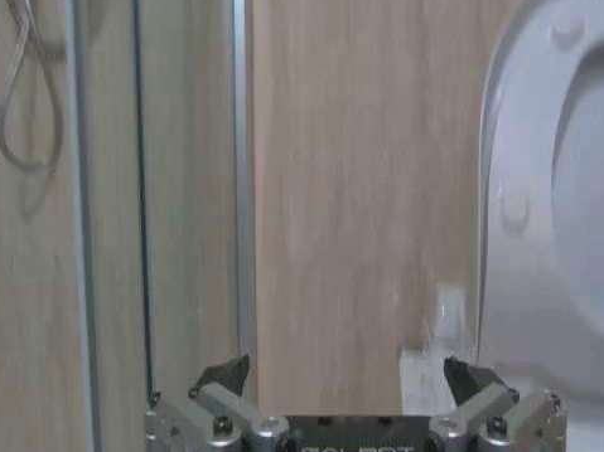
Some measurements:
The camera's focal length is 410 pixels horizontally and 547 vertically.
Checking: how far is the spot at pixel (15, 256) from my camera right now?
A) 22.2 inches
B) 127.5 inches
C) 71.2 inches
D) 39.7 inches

D

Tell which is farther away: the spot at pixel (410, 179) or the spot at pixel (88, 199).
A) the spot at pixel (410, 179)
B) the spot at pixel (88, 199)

A

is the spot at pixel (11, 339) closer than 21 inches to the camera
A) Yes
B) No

B

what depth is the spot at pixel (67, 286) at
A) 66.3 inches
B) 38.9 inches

B

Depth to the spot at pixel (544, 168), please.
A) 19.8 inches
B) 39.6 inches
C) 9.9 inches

A

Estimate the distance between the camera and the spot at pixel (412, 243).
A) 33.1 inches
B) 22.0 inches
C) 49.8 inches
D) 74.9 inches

A

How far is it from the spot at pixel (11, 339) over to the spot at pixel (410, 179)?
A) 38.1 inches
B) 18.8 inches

A

